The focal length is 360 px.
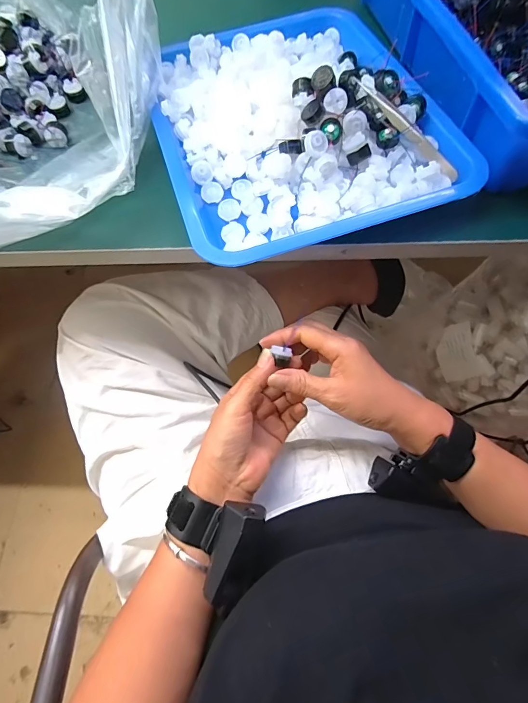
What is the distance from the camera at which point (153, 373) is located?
43.0 centimetres

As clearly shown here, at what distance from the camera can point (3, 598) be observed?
2.859 ft

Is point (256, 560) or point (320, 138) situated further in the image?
point (320, 138)

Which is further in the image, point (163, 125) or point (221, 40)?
point (221, 40)

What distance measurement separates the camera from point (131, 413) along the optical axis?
417 millimetres

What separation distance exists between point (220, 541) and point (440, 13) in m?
0.494

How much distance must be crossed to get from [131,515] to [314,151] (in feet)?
1.330

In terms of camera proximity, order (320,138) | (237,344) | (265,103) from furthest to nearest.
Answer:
(237,344) > (265,103) > (320,138)

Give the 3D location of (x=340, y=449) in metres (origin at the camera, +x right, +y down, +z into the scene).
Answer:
(0.081, 0.104, 0.387)

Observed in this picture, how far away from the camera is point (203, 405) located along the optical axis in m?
0.452

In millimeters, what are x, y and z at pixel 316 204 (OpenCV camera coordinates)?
(45, -127, 313)

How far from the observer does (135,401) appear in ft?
1.385

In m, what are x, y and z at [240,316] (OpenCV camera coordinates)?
(-0.033, -0.048, 0.497)

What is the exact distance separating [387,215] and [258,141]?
145 millimetres

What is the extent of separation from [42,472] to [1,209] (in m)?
1.067

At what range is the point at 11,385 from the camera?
1123 mm

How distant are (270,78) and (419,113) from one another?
151mm

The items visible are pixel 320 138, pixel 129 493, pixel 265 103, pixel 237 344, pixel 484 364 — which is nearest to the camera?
pixel 320 138

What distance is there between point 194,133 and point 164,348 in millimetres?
250

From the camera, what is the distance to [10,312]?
125.2 cm

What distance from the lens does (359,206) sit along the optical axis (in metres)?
0.314

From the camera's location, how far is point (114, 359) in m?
0.420

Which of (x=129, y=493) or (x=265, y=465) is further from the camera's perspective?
(x=129, y=493)
